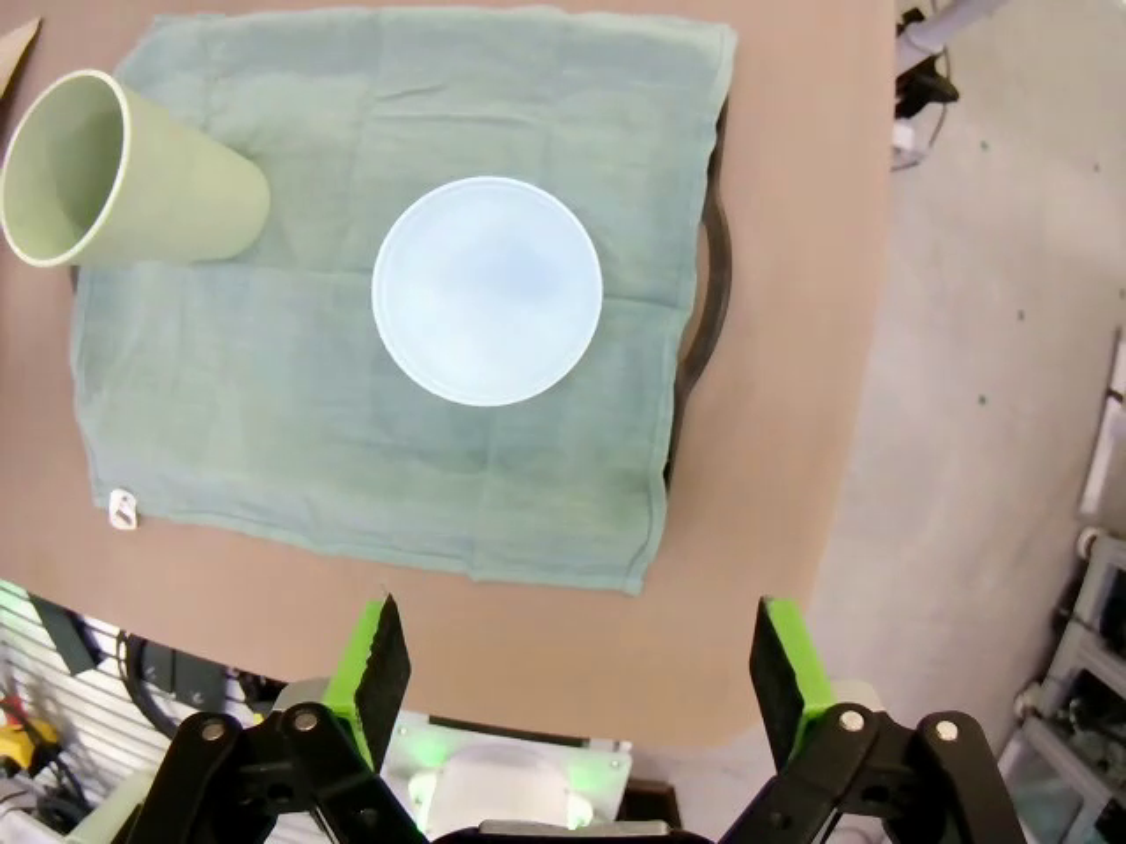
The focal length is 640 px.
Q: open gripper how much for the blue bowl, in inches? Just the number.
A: 4.5
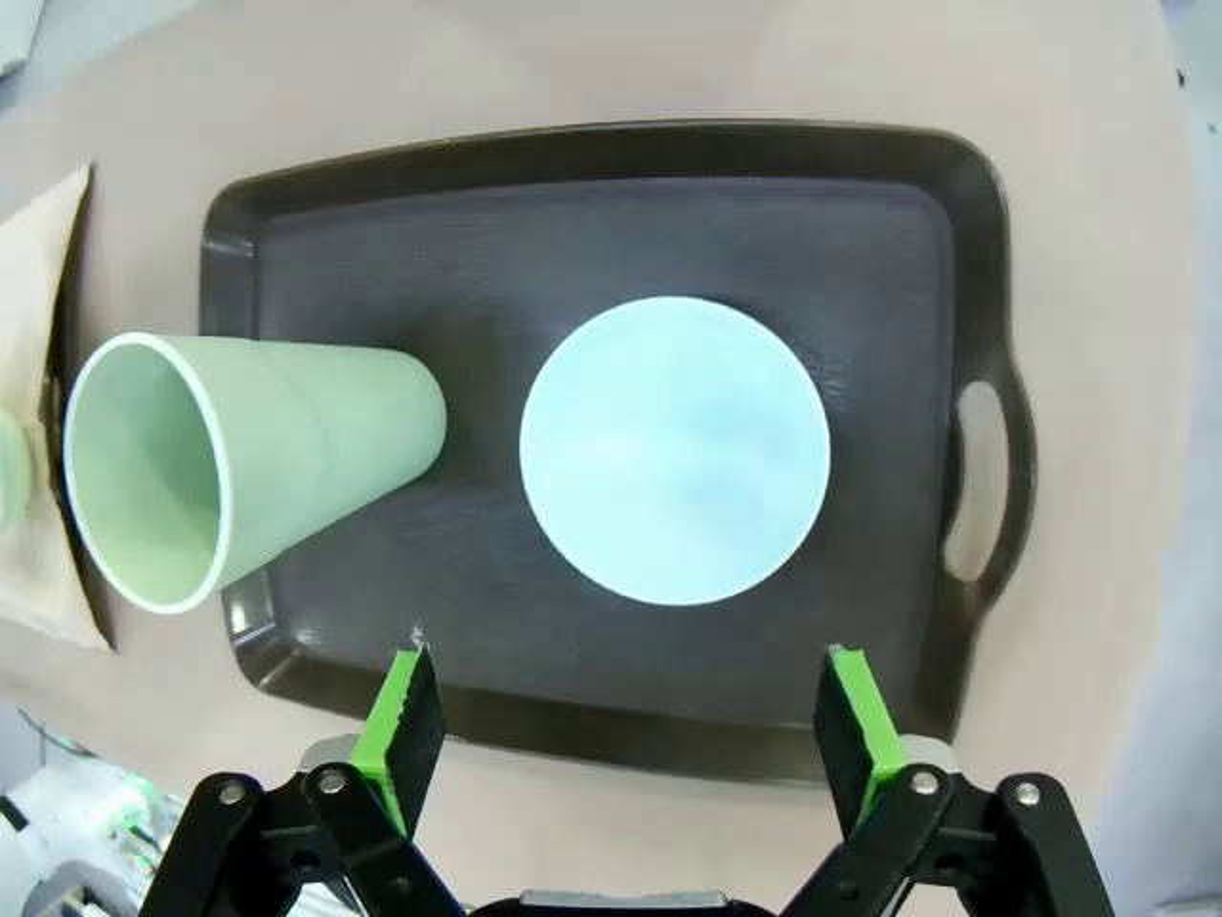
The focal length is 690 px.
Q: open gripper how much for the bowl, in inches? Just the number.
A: 4.4
